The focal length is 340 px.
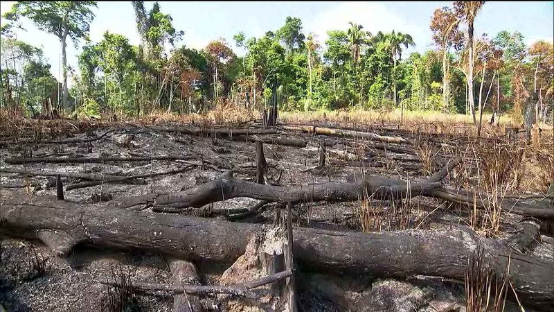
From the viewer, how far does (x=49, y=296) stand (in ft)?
5.60

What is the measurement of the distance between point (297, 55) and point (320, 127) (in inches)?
450

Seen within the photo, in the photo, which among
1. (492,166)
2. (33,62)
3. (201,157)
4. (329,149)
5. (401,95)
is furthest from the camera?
(401,95)

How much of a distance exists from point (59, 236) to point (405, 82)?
28.3m

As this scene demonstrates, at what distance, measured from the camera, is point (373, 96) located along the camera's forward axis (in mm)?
25609

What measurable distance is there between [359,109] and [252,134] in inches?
389

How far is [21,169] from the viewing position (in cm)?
329

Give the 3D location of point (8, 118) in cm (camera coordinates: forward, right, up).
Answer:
(506, -398, 55)

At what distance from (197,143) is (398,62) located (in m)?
27.8

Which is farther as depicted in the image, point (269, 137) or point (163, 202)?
point (269, 137)

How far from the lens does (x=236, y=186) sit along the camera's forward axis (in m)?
2.39

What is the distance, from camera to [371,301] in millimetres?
1746

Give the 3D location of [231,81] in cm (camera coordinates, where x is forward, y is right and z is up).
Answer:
(1102, -147, 241)

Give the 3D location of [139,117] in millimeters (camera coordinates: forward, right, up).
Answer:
(8859, -3573, 999)

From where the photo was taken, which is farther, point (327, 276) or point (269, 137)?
point (269, 137)

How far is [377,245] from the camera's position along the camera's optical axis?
1785 mm

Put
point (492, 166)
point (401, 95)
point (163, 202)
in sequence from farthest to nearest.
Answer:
point (401, 95)
point (492, 166)
point (163, 202)

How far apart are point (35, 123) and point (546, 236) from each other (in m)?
6.60

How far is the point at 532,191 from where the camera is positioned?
3.58m

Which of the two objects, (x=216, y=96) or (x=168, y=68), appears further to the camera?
(x=168, y=68)

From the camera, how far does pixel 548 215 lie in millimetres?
2477

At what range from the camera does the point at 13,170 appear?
10.5ft

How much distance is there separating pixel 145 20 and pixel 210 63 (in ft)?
38.1
